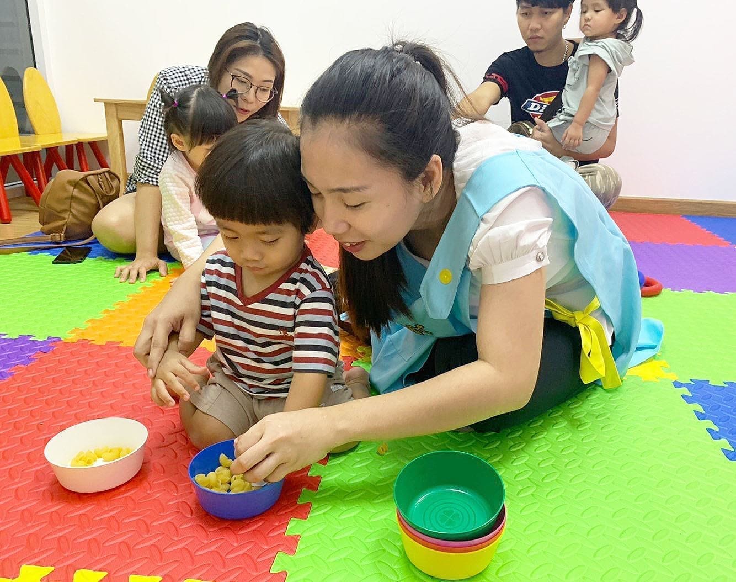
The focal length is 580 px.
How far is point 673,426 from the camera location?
1.06 metres

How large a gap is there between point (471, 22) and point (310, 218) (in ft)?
7.42

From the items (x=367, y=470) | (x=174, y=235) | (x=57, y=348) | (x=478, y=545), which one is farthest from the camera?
(x=174, y=235)

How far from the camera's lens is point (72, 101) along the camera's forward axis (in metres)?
3.12

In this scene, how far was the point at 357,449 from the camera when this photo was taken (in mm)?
977

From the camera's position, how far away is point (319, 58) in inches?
115

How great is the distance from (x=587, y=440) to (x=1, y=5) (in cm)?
336

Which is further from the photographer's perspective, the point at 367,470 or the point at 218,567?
the point at 367,470

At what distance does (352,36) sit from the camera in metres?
2.86

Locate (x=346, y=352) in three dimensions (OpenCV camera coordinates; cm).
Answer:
(-5, 15, 136)

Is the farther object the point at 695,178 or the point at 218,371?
the point at 695,178

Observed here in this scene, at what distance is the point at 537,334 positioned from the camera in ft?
2.60

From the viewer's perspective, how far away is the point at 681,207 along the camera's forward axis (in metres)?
2.87

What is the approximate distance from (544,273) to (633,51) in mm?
2384

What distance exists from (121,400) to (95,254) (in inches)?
43.5

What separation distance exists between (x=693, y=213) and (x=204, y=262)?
2664 millimetres

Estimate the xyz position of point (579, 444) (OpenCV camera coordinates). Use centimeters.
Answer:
(37, 27, 101)

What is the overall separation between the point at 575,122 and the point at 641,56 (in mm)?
893

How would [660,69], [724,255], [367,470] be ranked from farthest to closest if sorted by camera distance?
[660,69]
[724,255]
[367,470]

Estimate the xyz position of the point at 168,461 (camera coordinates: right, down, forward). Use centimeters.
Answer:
(-33, 28, 94)

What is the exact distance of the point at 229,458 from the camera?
2.84 feet

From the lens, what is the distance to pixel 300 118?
0.78m
